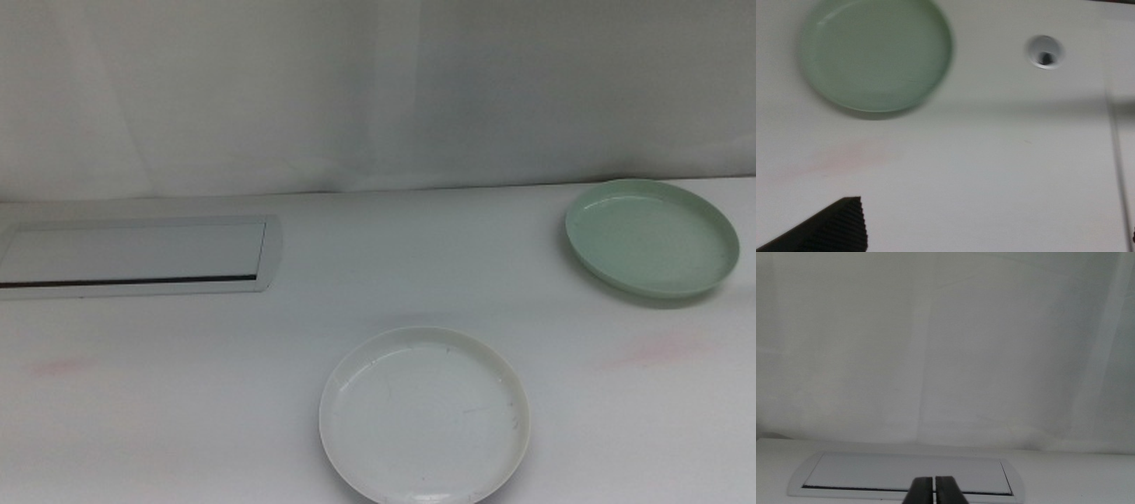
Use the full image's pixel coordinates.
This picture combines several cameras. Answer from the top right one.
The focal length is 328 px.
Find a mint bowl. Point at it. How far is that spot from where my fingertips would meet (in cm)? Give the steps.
Where the fingertips would meet: at (1004, 221), depth ~ 11.9 cm
Mint bowl: at (875, 53), depth ~ 42.7 cm
Ahead = object depth - fingertip depth = 42.7 - 11.9 = 30.8 cm
Right of the fingertips ~ -14.8 cm
Down from the fingertips ~ -13.4 cm
Straight-line distance = sqrt(ahead**2 + right**2 + down**2) = sqrt(30.8**2 + (-14.8)**2 + (-13.4)**2) = 36.7 cm
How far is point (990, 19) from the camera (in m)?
0.482
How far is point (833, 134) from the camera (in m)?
0.389
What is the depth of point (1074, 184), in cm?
42.6
